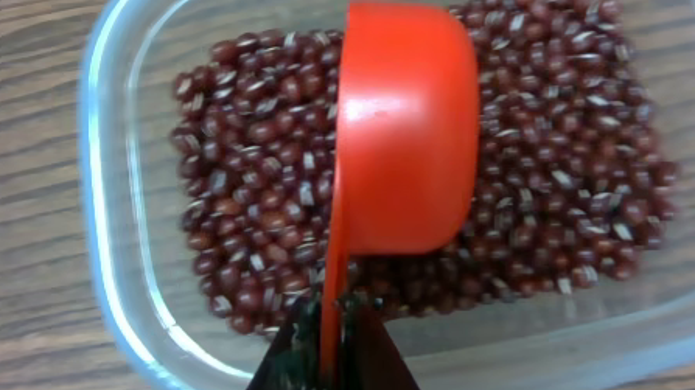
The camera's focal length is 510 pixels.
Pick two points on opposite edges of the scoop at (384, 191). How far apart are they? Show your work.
True size ≈ 2.8 cm
Edge pixels: (334, 187), (470, 198)
Apparent size = √((470 − 334)² + (198 − 187)²) = 136 px
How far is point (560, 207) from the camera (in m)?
0.14
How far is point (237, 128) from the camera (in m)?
0.15
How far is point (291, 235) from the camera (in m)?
0.14
